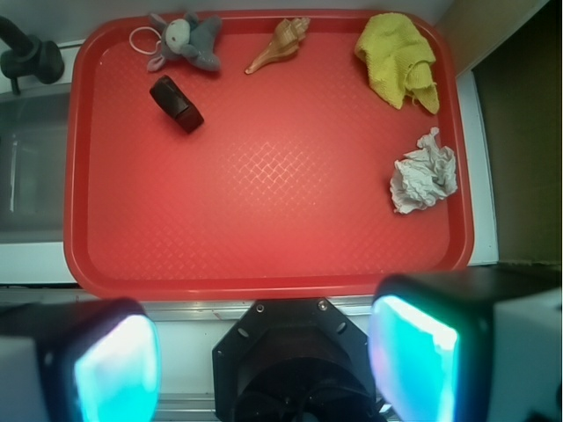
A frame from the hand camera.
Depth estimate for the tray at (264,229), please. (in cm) It's roughly 29.6 cm from the lens.
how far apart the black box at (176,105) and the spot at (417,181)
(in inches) About 9.8 in, straight-line.
